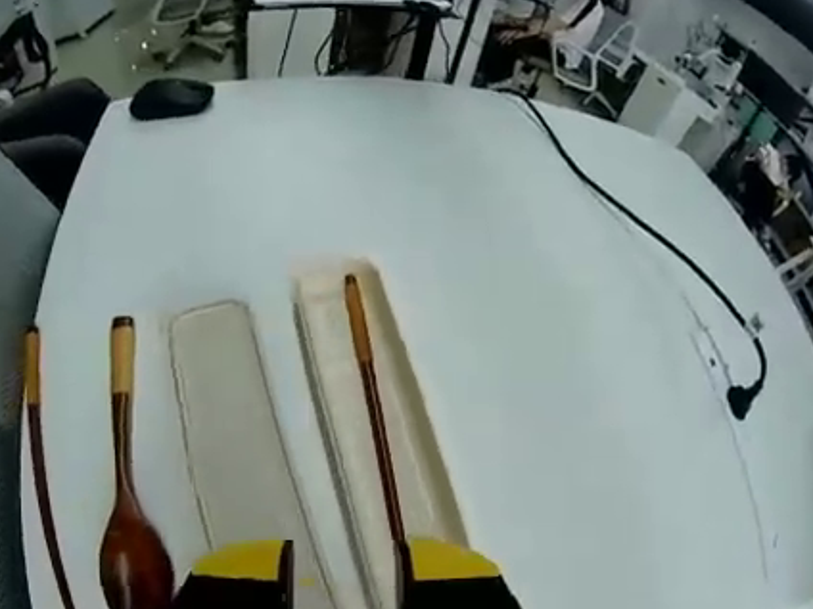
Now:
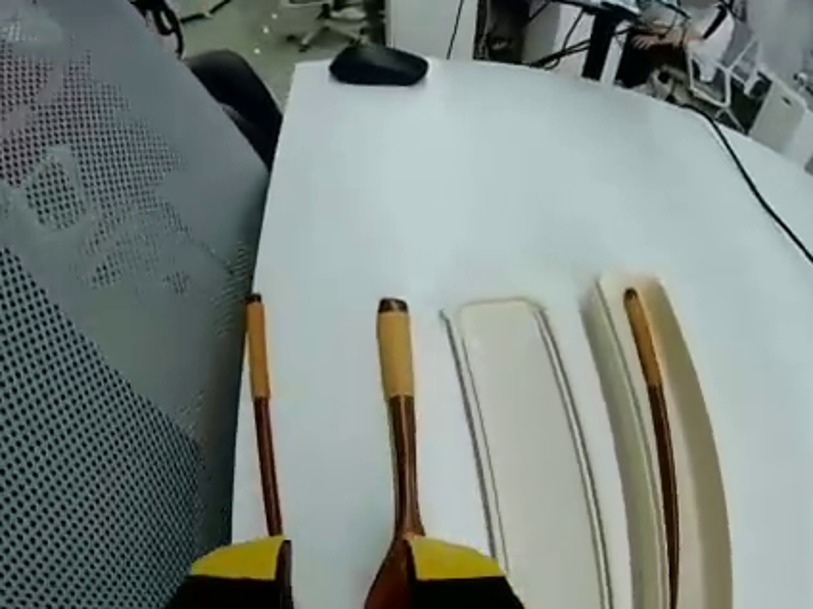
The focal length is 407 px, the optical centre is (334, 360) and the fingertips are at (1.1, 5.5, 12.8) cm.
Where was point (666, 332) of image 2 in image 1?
[379, 310]
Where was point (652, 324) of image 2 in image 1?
[367, 305]
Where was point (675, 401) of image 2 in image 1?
[391, 372]
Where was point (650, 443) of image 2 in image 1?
[359, 412]
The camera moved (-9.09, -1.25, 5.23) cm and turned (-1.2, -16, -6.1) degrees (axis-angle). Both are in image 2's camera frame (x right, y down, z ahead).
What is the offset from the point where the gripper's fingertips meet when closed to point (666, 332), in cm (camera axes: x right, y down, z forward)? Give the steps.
Same point in image 1: (379, 310)
Lens distortion: too large to triangulate
Estimated depth ≈ 17.4 cm
Right of the camera ≈ 18.9 cm
Down from the camera ≈ -1.6 cm
Offset = (right, down, depth) - fingertips = (18.9, -1.6, 17.4) - (1.1, 5.5, 12.8) = (17.8, -7.1, 4.6) cm
Would the fingertips close on that exact spot? no
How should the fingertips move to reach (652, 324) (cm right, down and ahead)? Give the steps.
Same point in image 1: (367, 305)
Lens distortion: too large to triangulate
Estimated depth ≈ 18.2 cm
Right of the camera ≈ 18.5 cm
Down from the camera ≈ -2.1 cm
Offset = (right, down, depth) - fingertips = (18.5, -2.1, 18.2) - (1.1, 5.5, 12.8) = (17.4, -7.6, 5.4) cm
Would the fingertips close on that exact spot? no
